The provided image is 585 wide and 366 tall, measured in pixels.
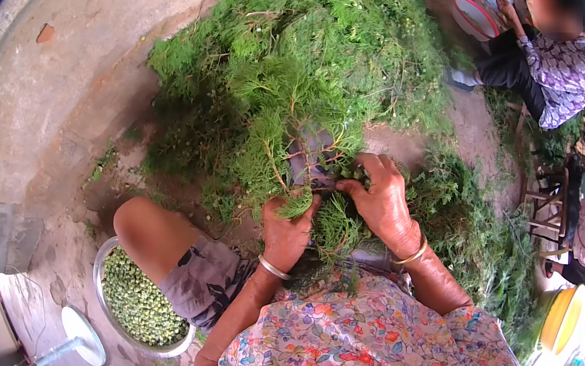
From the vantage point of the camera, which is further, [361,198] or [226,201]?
[226,201]

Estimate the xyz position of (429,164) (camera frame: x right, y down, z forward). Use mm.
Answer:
(507, -71, 740)

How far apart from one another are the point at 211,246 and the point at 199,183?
0.40 m

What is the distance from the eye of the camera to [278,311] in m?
0.25

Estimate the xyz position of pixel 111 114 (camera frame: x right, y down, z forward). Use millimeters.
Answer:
(-718, -277, 667)

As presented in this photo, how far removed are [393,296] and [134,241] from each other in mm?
386

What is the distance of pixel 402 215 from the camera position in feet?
0.88

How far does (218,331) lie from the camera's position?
269 millimetres

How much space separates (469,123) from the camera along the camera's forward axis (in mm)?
774

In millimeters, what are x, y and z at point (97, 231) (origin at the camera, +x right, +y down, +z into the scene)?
(-881, 209, 729)

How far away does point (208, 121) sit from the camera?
2.447 ft

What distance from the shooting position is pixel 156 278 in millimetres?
311

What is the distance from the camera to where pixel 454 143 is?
75.7 centimetres

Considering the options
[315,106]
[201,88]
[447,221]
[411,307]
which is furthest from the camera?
[201,88]

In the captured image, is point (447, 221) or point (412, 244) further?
point (447, 221)

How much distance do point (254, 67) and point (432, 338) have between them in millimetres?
485

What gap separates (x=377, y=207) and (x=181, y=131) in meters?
0.71

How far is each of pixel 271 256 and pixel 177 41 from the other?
74.6 cm

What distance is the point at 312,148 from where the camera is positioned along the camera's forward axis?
31.1cm

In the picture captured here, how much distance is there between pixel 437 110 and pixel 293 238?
83.9 centimetres

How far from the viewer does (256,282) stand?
283 millimetres

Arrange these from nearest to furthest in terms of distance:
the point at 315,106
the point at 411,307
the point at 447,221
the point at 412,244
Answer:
the point at 411,307, the point at 412,244, the point at 315,106, the point at 447,221

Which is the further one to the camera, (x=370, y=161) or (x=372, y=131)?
(x=372, y=131)
